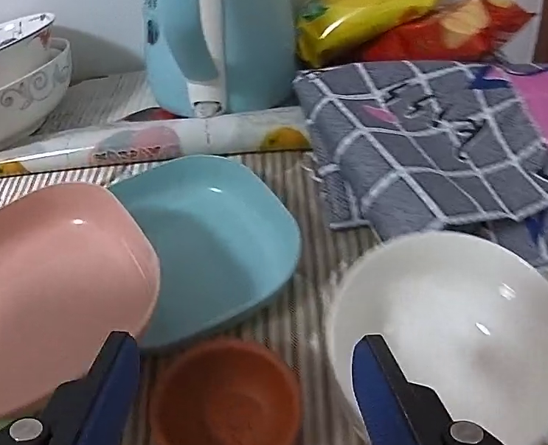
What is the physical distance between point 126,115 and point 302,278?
0.265 metres

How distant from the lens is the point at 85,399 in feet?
0.266

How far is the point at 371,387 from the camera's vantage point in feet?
0.320

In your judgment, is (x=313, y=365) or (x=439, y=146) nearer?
(x=313, y=365)

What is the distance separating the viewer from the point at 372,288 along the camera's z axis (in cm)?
21.5

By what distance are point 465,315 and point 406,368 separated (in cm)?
4.2

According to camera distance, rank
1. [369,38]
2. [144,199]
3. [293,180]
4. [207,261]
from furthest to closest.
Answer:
[369,38], [293,180], [144,199], [207,261]

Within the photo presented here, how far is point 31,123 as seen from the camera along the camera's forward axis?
1.248 feet

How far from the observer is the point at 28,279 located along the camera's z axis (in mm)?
245

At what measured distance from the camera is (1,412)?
0.167 meters

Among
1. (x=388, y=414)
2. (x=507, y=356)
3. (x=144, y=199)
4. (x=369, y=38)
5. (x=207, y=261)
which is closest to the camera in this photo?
(x=388, y=414)

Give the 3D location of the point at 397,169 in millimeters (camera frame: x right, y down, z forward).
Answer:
(73, -31, 258)

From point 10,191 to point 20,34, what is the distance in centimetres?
22.0

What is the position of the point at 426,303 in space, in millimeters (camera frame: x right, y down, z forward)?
(81, 42, 227)

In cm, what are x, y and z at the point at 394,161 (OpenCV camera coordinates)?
(7.2, -3.6, 26.4)

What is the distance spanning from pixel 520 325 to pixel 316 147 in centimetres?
18.6

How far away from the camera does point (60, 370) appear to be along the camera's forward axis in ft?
0.664

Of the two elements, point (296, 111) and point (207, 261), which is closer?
point (207, 261)

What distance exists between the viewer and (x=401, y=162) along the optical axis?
0.863 feet

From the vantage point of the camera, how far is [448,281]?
0.226m

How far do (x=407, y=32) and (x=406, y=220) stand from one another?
22.4cm

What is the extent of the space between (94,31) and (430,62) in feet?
1.250

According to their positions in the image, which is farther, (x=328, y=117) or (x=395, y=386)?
(x=328, y=117)
